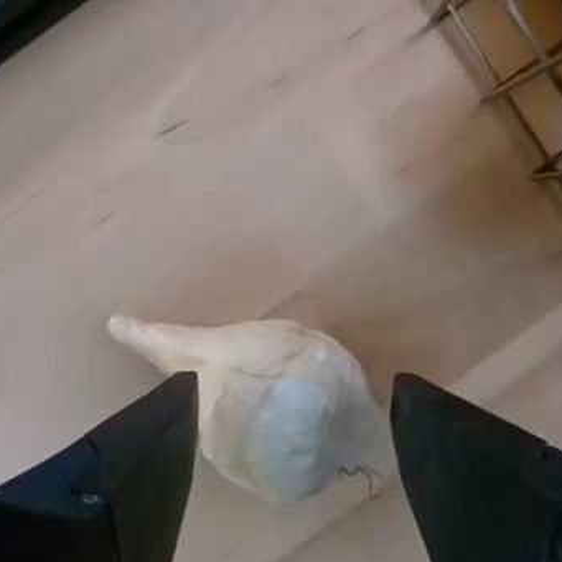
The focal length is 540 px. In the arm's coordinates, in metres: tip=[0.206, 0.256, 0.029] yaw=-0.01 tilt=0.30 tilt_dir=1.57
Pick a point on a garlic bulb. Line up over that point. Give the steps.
Garlic bulb: at (269, 409)
Where the gripper would land: (283, 395)
Offset right in the image ≈ -0.003 m
Offset up in the image ≈ -0.002 m
Image right, in the arm's axes = (cos(yaw), sin(yaw)) = (cos(-0.01), sin(-0.01)) = (1.000, -0.010)
Image up, in the arm's axes = (-sin(yaw), cos(yaw)) = (0.010, 1.000)
Move = offset right * image right + offset up * image up = -0.003 * (1.000, -0.010) + (-0.002) * (0.010, 1.000) = (-0.003, -0.002) m
Target = tip + move = (0.206, 0.256) + (-0.003, -0.002) = (0.203, 0.254) m
Length of the move = sqrt((-0.003)^2 + (-0.002)^2) = 0.004 m
Lined up to begin with (within 0.02 m)? 0.004 < 0.02, so yes
